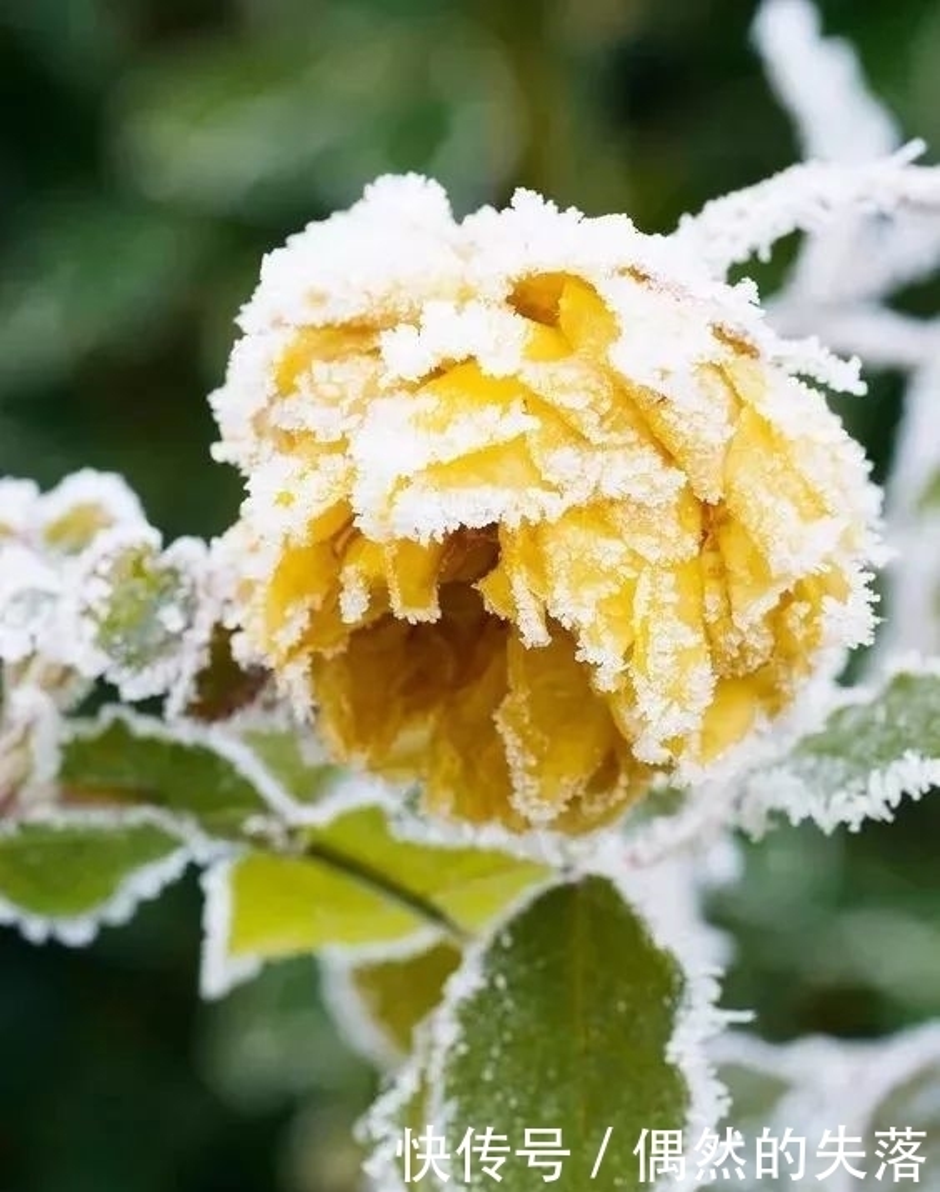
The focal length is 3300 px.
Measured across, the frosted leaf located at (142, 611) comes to 1.4 centimeters.
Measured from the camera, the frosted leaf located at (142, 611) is 33.5 centimeters away.
